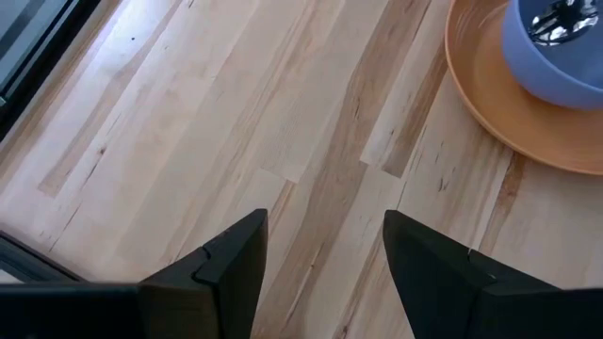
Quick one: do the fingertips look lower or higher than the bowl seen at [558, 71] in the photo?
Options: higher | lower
lower

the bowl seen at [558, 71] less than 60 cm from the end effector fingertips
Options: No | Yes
Yes

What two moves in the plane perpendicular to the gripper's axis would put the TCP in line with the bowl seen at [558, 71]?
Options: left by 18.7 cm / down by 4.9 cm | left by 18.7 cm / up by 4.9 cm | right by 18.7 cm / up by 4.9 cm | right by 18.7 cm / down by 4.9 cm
right by 18.7 cm / up by 4.9 cm

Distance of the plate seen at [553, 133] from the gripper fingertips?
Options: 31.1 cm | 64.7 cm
31.1 cm

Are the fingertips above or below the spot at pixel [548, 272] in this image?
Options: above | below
above

